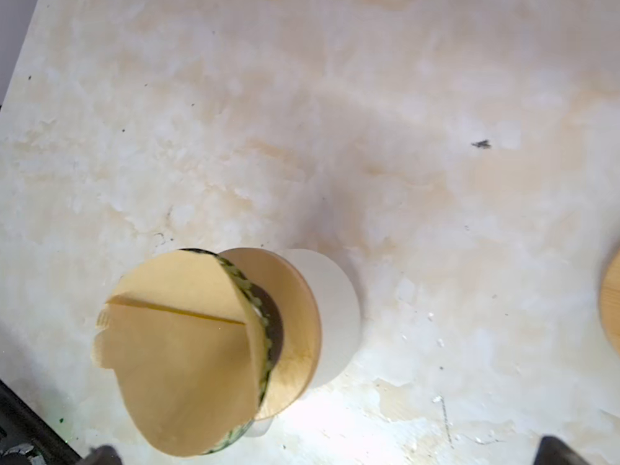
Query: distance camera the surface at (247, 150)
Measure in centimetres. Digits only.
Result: 38.5
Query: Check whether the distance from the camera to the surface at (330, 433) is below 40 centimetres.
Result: yes
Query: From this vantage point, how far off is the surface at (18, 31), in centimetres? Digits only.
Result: 56.1
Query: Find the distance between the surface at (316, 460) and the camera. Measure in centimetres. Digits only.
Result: 34.3
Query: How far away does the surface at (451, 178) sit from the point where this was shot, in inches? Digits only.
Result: 12.4
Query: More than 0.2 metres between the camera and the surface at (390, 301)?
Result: yes
